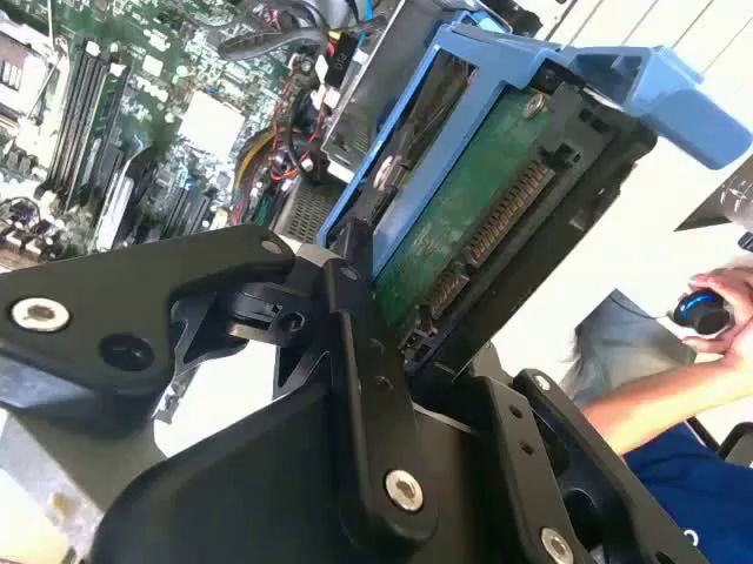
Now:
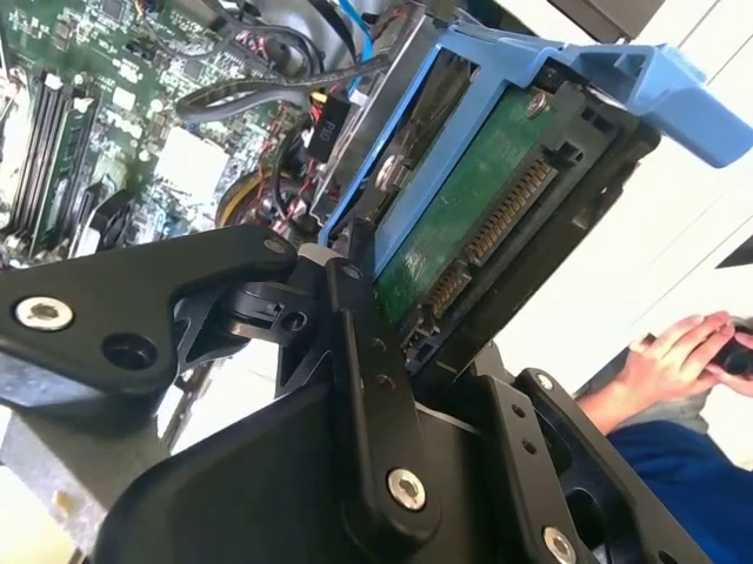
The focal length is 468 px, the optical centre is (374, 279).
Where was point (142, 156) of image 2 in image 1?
[168, 118]
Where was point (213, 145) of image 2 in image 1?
[231, 107]
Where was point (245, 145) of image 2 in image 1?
[259, 108]
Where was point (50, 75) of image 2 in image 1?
[90, 43]
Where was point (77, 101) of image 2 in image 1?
[113, 66]
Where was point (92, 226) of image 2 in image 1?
[126, 175]
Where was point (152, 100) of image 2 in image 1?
[178, 66]
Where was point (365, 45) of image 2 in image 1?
[366, 9]
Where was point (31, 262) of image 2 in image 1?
[63, 218]
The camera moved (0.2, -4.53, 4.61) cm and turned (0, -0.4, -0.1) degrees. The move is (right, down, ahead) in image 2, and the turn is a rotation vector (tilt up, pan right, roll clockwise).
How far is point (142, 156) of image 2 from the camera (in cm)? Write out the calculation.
In image 1: (168, 118)
Lens distortion: small
Corrected for the turn = (168, 118) rotated by (0, 0.4, 0.1) degrees = (172, 118)
Disparity in y = 118 - 156 = -38 px
Pixels from centre = 118 - 279 = -161 px
Depth = (focal length * move down - pixels from centre * move ahead) / disparity = (468 * (-4.53) - (-161) * 4.61) / (-38) = (-2120.04 - (-742.21)) / (-38) = -1377.83 / (-38) = 36.3 cm
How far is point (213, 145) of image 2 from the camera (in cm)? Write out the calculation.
In image 1: (231, 107)
Lens distortion: small
Corrected for the turn = (231, 107) rotated by (0, 0.4, 0.1) degrees = (235, 107)
Disparity in y = 107 - 145 = -38 px
Pixels from centre = 107 - 279 = -172 px
Depth = (focal length * move down - pixels from centre * move ahead) / disparity = (468 * (-4.53) - (-172) * 4.61) / (-38) = (-2120.04 - (-792.92)) / (-38) = -1327.12 / (-38) = 34.9 cm
